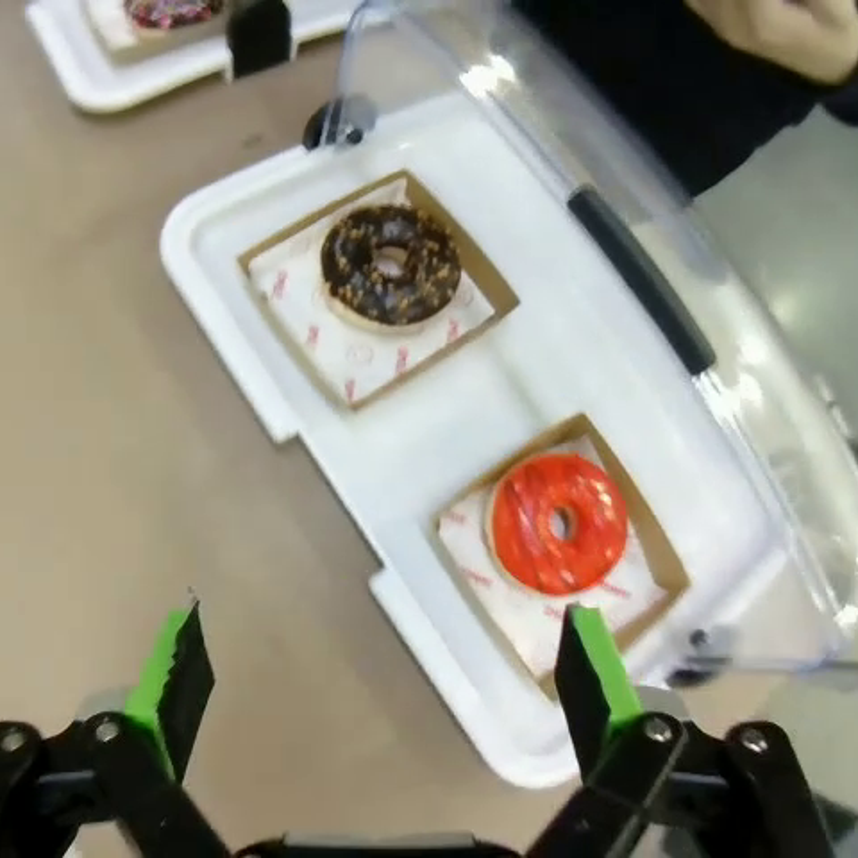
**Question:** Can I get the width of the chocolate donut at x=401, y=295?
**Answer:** 3.5 inches.

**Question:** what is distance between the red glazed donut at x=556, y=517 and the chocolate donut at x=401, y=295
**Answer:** 6.8 inches.

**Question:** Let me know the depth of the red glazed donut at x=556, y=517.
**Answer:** 15.8 inches.

